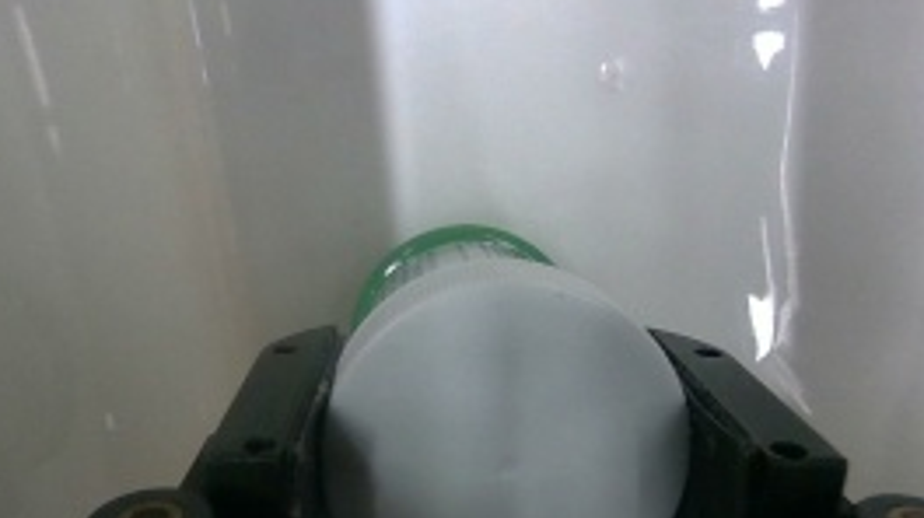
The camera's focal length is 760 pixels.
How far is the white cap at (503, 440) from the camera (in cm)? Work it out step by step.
Physical size ≈ 4.0 cm
Edge pixels: (331, 416), (684, 467)
Apparent size = √((684 − 331)² + (467 − 416)²) = 357 px
Distance from the camera = focal length × physical size ÷ apparent size = 760 × 4.0 ÷ 357 = 8.5 cm
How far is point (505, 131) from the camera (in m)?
0.143
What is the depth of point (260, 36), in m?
0.139
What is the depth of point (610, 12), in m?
0.136
